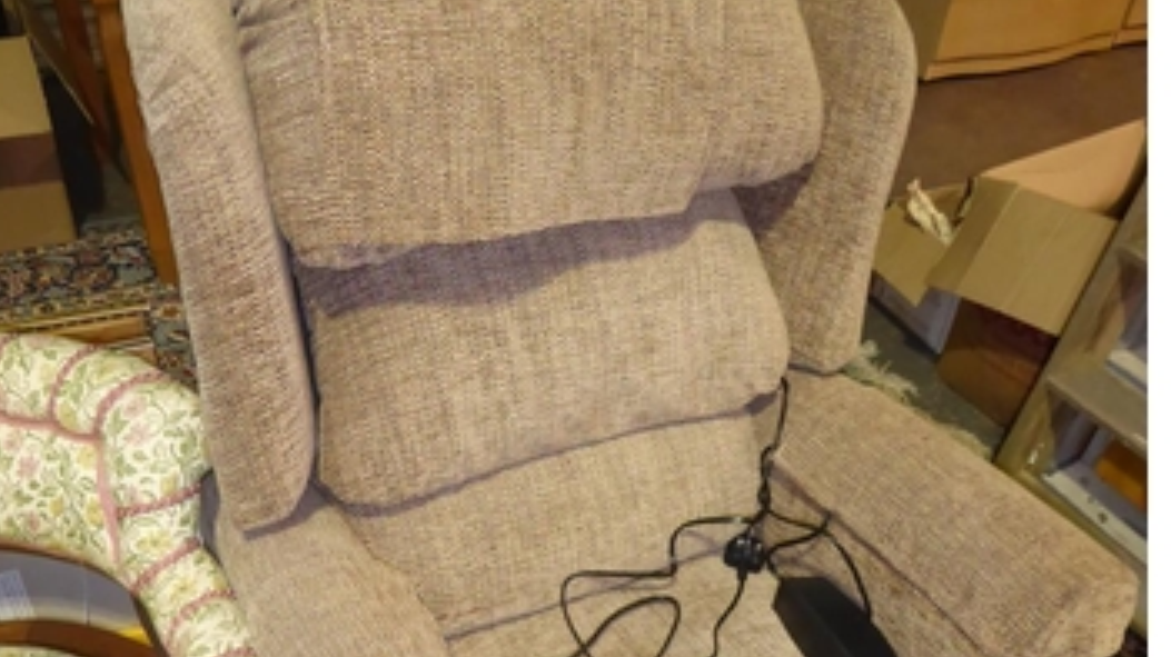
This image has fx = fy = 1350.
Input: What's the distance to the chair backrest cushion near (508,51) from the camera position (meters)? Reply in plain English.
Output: Somewhere near 1.20 meters.
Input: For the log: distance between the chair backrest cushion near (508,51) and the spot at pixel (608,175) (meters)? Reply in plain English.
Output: Straight line: 0.15 meters.
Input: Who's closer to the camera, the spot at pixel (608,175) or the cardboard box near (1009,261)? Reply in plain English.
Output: The nearer one is the spot at pixel (608,175).
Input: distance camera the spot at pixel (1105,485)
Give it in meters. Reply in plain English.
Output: It's 2.14 meters away.
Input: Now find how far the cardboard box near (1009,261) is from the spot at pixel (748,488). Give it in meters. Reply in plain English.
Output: Best guess: 0.83 meters.
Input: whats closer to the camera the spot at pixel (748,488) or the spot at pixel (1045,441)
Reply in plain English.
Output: The spot at pixel (748,488) is closest.
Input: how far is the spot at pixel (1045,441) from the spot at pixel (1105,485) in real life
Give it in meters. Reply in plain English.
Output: Just about 0.11 meters.
